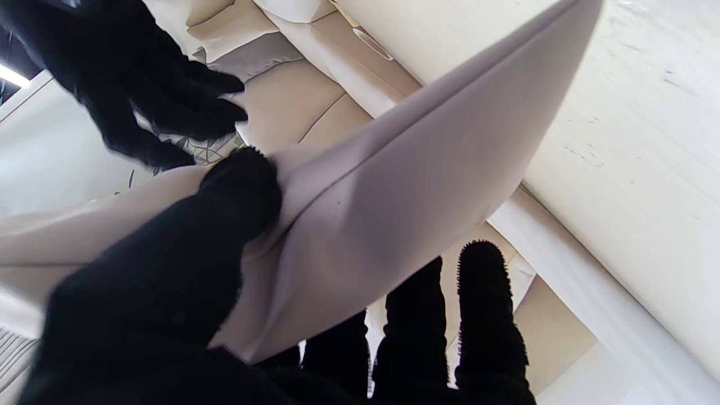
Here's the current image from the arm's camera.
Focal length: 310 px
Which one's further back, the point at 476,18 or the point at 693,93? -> point at 476,18
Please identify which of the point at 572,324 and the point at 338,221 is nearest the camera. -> point at 338,221
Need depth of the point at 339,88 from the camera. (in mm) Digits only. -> 571
